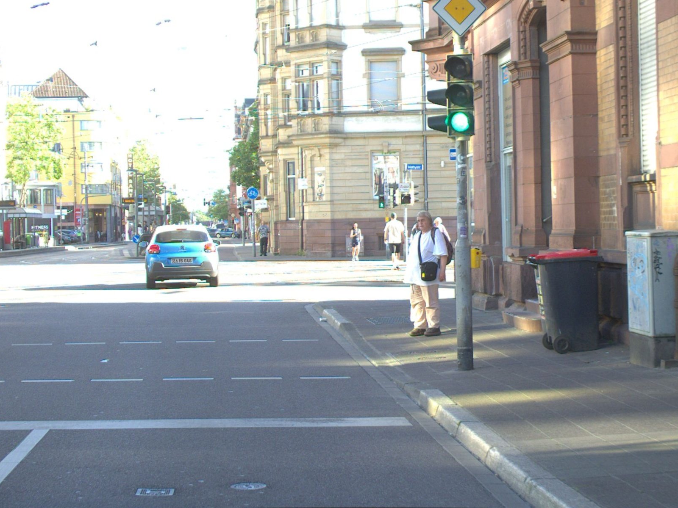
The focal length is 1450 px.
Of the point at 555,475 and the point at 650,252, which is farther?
the point at 650,252

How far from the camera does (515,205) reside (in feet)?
72.3

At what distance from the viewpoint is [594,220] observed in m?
16.7

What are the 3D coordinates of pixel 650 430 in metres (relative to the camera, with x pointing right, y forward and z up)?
(2.18, 10.12, -1.23)

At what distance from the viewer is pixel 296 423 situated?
1170cm

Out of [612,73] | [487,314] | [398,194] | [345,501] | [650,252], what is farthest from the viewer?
[398,194]

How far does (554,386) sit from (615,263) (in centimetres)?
310

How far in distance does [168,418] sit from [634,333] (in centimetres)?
611

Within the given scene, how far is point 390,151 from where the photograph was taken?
65053 millimetres

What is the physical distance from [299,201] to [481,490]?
63.5 metres

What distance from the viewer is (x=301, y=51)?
215ft

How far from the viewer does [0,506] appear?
8.09 m

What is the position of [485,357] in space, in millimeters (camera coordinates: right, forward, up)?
(1628, 16157, -1143)

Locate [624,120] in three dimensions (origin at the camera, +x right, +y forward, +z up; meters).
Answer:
(3.18, 16.12, 1.48)

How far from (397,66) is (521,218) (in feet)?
143

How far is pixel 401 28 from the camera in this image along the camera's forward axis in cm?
6470

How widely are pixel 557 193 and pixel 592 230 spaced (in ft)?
9.45

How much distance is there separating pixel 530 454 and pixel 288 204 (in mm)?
70891

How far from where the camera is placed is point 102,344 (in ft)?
61.2

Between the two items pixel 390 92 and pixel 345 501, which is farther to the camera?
pixel 390 92

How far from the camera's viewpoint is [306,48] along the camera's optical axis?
65431mm

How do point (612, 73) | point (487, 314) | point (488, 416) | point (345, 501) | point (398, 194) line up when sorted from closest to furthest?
point (345, 501)
point (488, 416)
point (612, 73)
point (487, 314)
point (398, 194)

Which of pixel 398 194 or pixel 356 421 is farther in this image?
pixel 398 194
